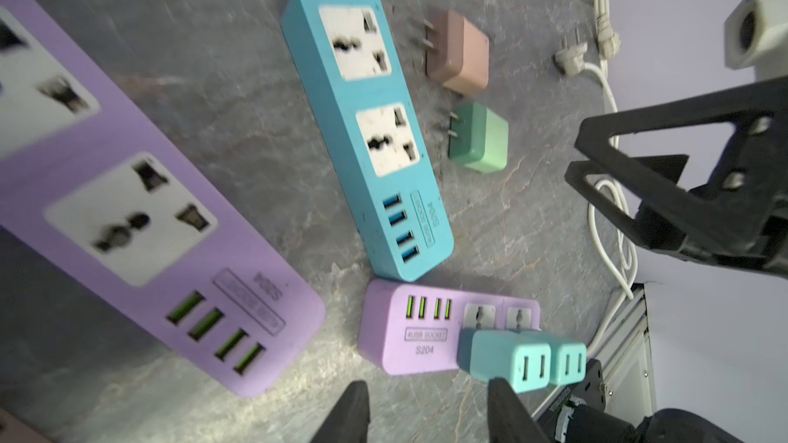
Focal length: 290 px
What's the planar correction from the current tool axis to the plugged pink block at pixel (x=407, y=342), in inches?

0.3 in to the left, then 1.8 in down.

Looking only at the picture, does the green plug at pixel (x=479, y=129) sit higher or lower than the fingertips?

Higher.

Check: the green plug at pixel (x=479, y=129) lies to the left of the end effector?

No.

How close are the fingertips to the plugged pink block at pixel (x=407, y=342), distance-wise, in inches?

3.2 in.

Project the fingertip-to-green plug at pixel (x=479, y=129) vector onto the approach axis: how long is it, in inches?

6.7 in.

